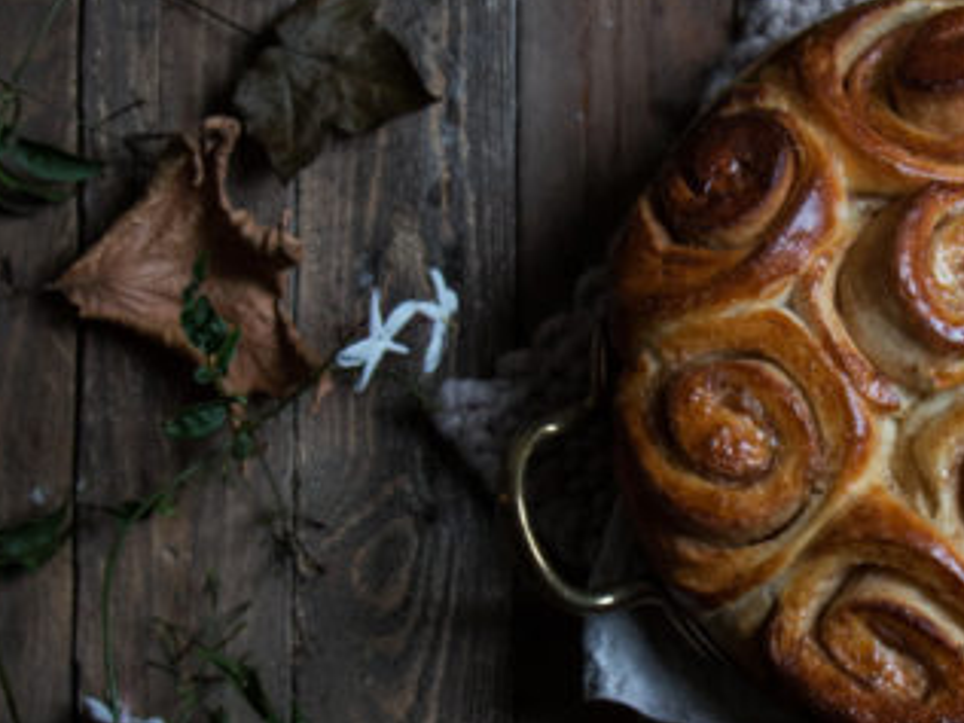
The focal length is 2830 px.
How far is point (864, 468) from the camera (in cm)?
78.4
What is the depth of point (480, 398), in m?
0.883
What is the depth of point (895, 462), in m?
0.787
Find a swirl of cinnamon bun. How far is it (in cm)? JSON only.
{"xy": [730, 446], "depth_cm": 77.9}
